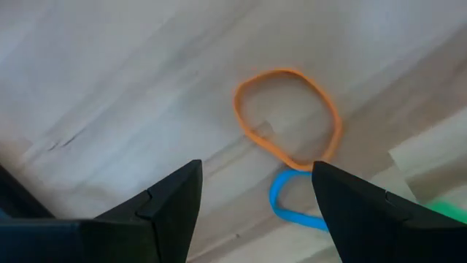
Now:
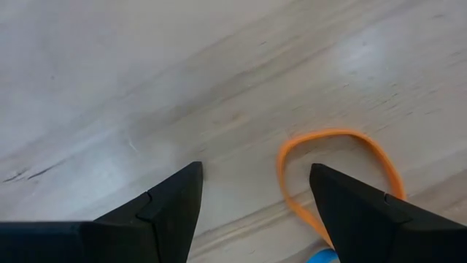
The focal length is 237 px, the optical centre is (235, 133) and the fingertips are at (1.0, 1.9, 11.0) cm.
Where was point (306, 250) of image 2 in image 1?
[271, 173]
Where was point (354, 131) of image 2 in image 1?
[287, 69]
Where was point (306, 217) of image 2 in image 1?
[267, 146]
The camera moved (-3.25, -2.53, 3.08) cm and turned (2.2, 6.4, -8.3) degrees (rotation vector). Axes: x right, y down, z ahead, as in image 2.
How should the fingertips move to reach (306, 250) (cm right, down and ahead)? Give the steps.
In image 1: (271, 173)
Lens distortion: small
With the camera's turn undone = (271, 173) rotated by (-2.2, -6.4, 8.3) degrees = (238, 185)
Shift in x = 238 − 306 = -68 px
Pixels from centre = 238 − 235 = 3 px
Depth = (focal length × move right − pixels from centre × move ahead) / shift = (237 × (-3.25) − 3 × 3.08) / (-68) = (-770.25 − 9.24) / (-68) = -779.49 / (-68) = 11.5 cm
Right of the camera = (x − centre x) × depth / focal length = (306 − 235) × 11.5 / 237 = 3.4 cm
Down from the camera = (y − centre y) × depth / focal length = (250 − 133) × 11.5 / 237 = 5.7 cm
Offset = (right, down, depth) − fingertips = (3.4, 5.7, 11.5) − (1.0, 1.9, 11.0) = (2.4, 3.8, 0.5) cm
Between the fingers? no
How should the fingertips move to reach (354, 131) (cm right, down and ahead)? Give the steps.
In image 1: (287, 69)
Lens distortion: small
With the camera's turn undone = (287, 69) rotated by (-2.2, -6.4, 8.3) degrees = (267, 86)
Shift in x = 267 − 354 = -87 px
Pixels from centre = 267 − 235 = 32 px
Depth = (focal length × move right − pixels from centre × move ahead) / shift = (237 × (-3.25) − 32 × 3.08) / (-87) = (-770.25 − 98.56) / (-87) = -868.81 / (-87) = 10.0 cm
Right of the camera = (x − centre x) × depth / focal length = (354 − 235) × 10.0 / 237 = 5.0 cm
Down from the camera = (y − centre y) × depth / focal length = (131 − 133) × 10.0 / 237 = -0.1 cm
Offset = (right, down, depth) − fingertips = (5.0, -0.1, 10.0) − (1.0, 1.9, 11.0) = (4.0, -2.0, -1.0) cm
Between the fingers? no
